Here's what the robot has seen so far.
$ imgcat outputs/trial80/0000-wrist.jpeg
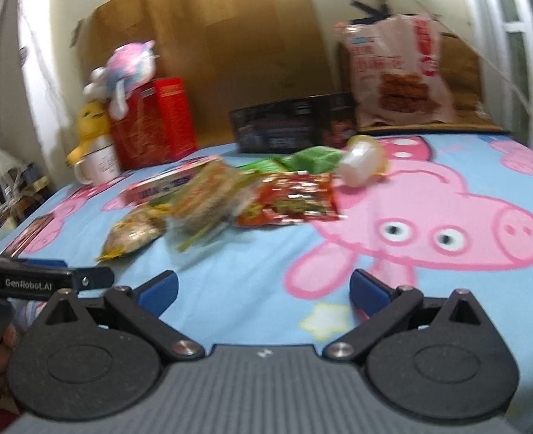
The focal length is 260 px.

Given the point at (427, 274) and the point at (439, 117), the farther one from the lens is the point at (439, 117).
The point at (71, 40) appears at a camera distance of 52.5 cm.
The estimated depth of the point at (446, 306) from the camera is 6.6 cm.
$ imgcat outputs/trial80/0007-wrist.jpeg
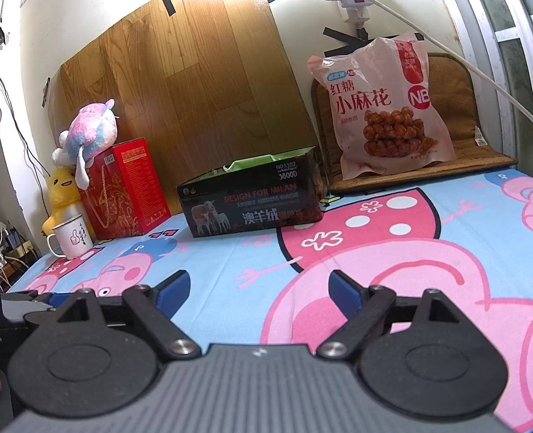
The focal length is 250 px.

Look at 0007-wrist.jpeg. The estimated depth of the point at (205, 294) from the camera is 22.4 cm.
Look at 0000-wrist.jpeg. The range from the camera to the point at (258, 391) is 4.4 cm.
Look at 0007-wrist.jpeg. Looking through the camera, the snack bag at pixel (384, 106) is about 34.6 cm away.
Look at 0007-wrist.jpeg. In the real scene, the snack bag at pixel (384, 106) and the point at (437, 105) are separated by 16.2 cm, point to point.
